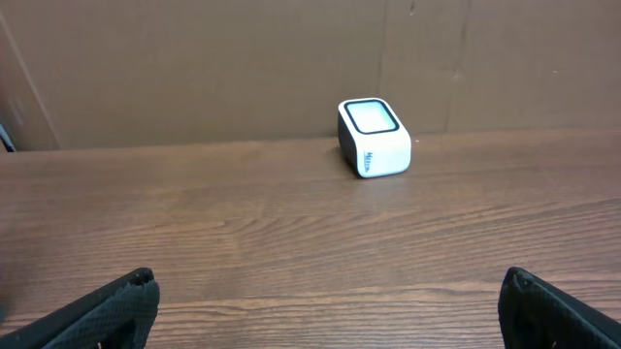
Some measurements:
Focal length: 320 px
depth to the flat cardboard wall located at (194, 67): 56.4 cm
more distant of pixel (375, 221) / pixel (266, 304): pixel (375, 221)
pixel (50, 80) depth estimate: 57.0 cm
pixel (411, 212) camera depth: 40.3 cm
direct distance the flat cardboard wall located at (194, 67)–pixel (266, 304): 45.1 cm
deeper of pixel (179, 296) and pixel (539, 70): pixel (539, 70)
pixel (539, 70) → pixel (179, 296) length: 69.9 cm
